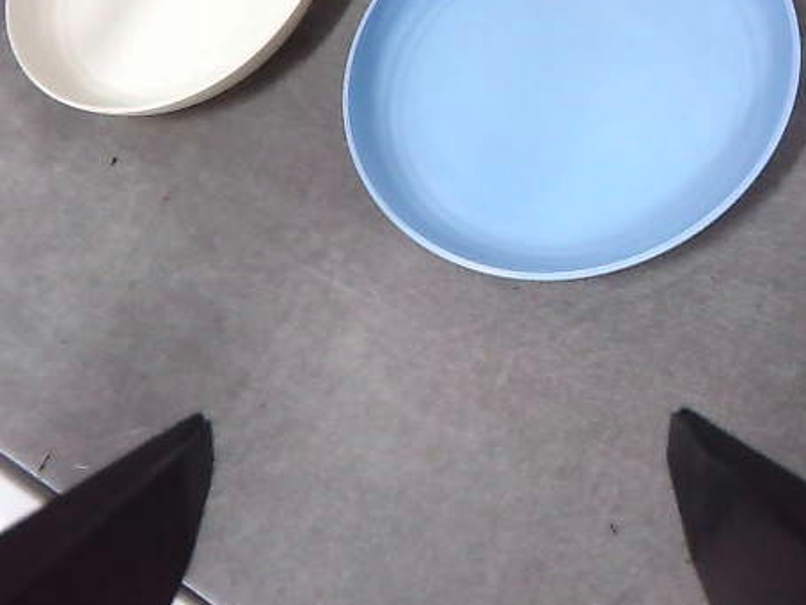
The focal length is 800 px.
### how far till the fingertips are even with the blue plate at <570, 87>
About 26.5 cm.

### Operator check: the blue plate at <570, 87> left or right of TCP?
Right.

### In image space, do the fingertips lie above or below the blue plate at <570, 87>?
Below.

